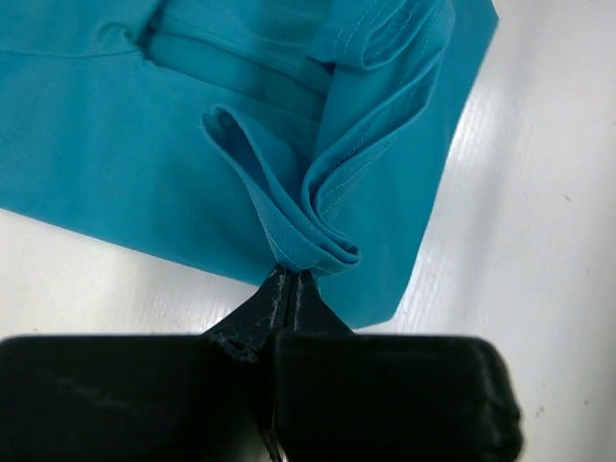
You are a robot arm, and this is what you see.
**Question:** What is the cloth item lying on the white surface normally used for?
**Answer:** It is a garment, normally worn on the body as clothing.

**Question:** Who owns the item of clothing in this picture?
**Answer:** Can't tell from the photo.

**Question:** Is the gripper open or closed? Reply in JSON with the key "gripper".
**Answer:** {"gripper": "closed"}

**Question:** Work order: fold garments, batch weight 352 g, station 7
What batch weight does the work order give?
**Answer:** The work order gives a batch weight of 352 g.

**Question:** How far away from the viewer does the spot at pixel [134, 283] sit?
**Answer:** About 24.5 cm

